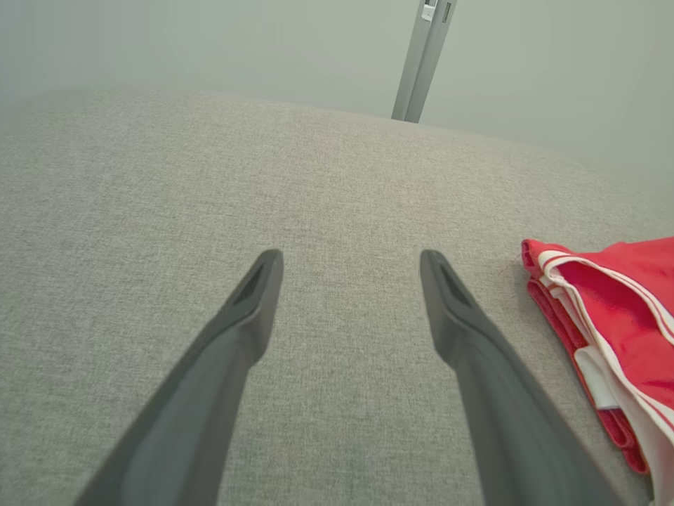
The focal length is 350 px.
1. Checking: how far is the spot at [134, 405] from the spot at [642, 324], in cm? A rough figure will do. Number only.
29
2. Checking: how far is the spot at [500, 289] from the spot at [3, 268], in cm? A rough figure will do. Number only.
31
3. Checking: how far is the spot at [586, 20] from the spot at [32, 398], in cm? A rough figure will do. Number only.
98
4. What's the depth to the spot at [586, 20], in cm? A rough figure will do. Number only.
64
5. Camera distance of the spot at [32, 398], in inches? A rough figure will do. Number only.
6
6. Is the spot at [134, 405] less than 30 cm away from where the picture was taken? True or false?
true
